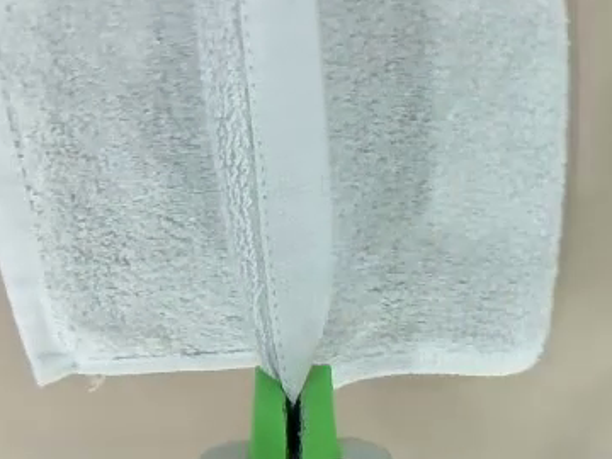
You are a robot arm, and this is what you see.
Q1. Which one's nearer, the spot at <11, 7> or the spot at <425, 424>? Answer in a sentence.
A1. Comparing the spot at <11, 7> and the spot at <425, 424>, the smaller distance from the camera belongs to the spot at <11, 7>.

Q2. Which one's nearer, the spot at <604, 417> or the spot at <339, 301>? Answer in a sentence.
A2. Comparing the spot at <604, 417> and the spot at <339, 301>, the smaller distance from the camera belongs to the spot at <339, 301>.

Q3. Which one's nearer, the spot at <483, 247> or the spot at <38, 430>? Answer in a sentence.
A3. Comparing the spot at <483, 247> and the spot at <38, 430>, the smaller distance from the camera belongs to the spot at <483, 247>.

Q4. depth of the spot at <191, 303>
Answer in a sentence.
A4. The camera depth at the spot at <191, 303> is 208 mm.

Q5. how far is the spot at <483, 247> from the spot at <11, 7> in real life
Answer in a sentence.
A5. The segment joining the spot at <11, 7> and the spot at <483, 247> has a length of 169 mm.

